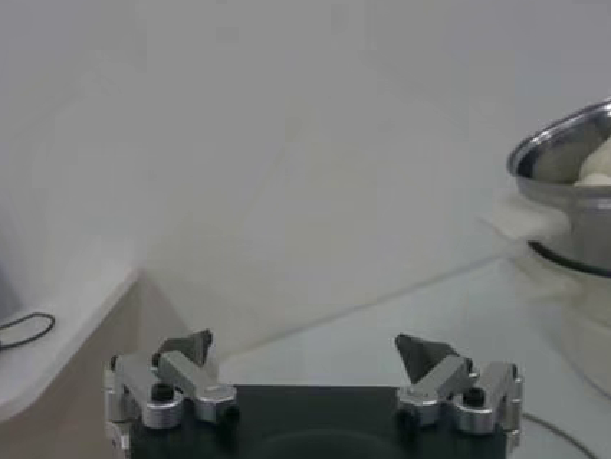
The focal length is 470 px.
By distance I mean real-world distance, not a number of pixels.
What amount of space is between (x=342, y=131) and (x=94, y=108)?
1.202 feet

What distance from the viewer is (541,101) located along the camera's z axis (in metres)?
0.680

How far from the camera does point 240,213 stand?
2.377 feet

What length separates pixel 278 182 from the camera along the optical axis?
0.711 metres

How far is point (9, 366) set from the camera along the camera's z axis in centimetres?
51.7

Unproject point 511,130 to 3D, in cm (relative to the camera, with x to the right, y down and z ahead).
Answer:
(29.6, -14.3, 69.2)

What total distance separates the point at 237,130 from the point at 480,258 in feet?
1.382

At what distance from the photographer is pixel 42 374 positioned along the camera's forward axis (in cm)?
46.5

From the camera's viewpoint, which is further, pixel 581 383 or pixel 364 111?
pixel 364 111

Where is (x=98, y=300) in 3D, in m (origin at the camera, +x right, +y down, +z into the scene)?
(-0.282, 0.096, 0.632)

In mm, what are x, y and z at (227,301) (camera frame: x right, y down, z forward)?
(-127, 116, 765)

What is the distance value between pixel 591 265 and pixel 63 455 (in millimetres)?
902

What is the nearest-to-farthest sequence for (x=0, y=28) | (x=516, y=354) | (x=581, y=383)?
(x=581, y=383) → (x=516, y=354) → (x=0, y=28)

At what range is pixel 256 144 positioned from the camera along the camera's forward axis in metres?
0.695

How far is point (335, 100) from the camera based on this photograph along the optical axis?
0.678 m

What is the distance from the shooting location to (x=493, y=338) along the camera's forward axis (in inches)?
22.70

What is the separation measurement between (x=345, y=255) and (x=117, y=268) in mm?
366

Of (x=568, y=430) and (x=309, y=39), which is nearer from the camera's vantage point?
(x=568, y=430)

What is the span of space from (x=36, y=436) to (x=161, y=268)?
414 millimetres

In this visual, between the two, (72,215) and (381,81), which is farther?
(72,215)

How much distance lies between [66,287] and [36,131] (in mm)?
251

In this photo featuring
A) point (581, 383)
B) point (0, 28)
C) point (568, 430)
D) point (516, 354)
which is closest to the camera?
point (568, 430)

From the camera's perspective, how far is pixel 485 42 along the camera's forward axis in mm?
658
